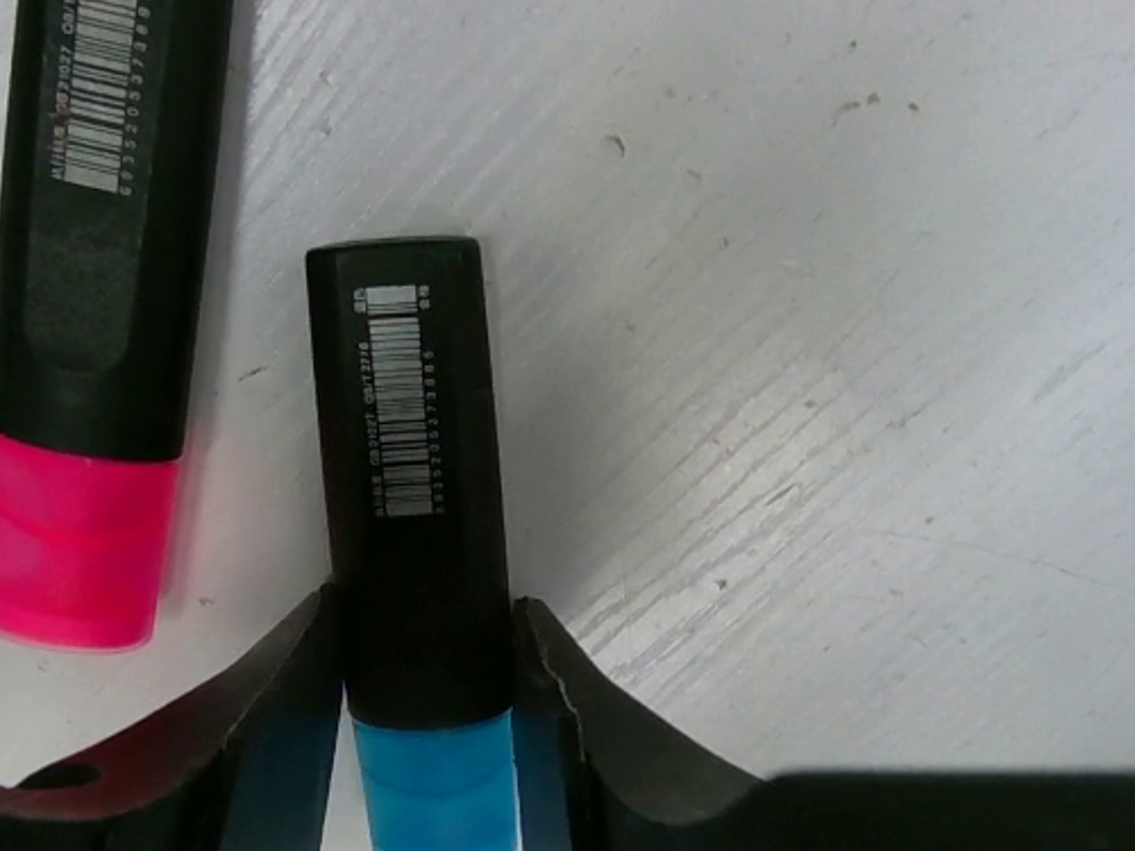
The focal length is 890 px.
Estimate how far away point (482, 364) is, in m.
0.126
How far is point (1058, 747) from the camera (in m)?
0.164
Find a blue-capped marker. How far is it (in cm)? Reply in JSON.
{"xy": [398, 307], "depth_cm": 12.0}
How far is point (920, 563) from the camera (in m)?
0.148
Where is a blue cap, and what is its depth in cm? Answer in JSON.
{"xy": [436, 786], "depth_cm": 14.1}
